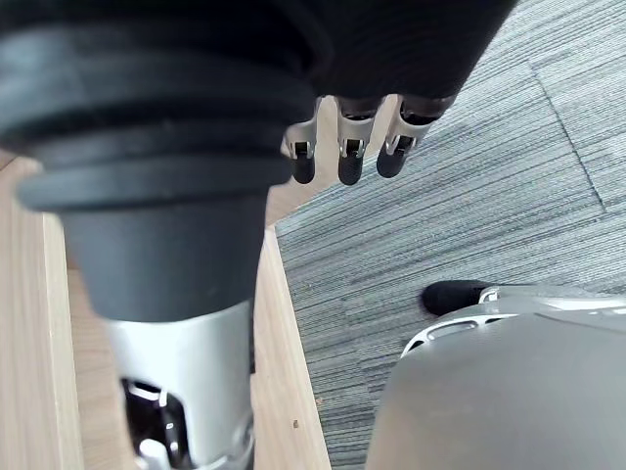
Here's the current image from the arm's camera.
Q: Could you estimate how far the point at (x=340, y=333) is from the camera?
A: 63 centimeters.
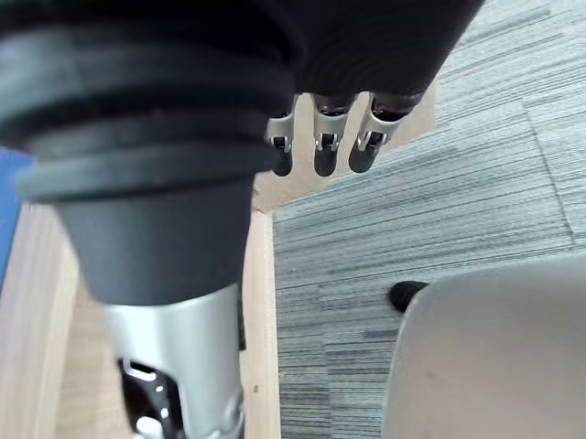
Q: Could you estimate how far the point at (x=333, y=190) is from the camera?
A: 71 centimeters.
